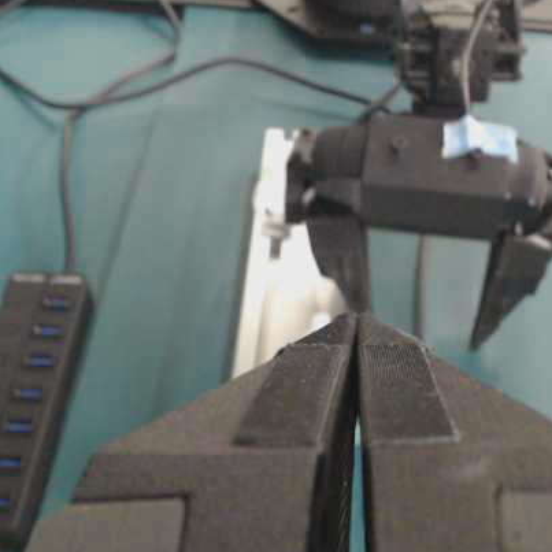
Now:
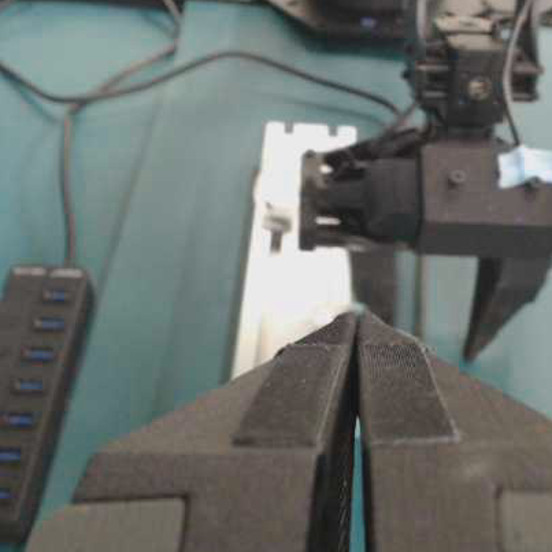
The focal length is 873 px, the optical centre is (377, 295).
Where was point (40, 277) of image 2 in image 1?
[40, 284]
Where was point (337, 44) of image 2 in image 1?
[336, 50]
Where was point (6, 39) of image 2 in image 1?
[5, 45]
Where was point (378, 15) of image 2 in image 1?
[377, 21]
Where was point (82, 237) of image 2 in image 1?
[82, 243]
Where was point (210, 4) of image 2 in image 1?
[210, 11]
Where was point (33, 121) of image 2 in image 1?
[33, 127]
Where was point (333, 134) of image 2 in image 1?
hidden
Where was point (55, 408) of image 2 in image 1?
[55, 415]
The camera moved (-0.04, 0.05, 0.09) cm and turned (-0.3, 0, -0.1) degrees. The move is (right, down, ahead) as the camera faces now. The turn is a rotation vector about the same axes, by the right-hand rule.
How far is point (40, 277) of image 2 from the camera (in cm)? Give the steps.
Match in image 1: (40, 284)
Lens distortion: small
Corrected for the turn = (40, 284) rotated by (0.3, 0, 0.1) degrees = (40, 279)
Disparity in y = 279 − 277 = 2 px, too small to triangulate
Estimated depth ≈ 50.6 cm
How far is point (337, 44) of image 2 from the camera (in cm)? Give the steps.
Match in image 1: (336, 50)
Lens distortion: small
Corrected for the turn = (336, 50) rotated by (0.3, 0, 0.1) degrees = (336, 45)
Disparity in x = 336 − 337 = -1 px, too small to triangulate
Estimated depth ≈ 70.5 cm
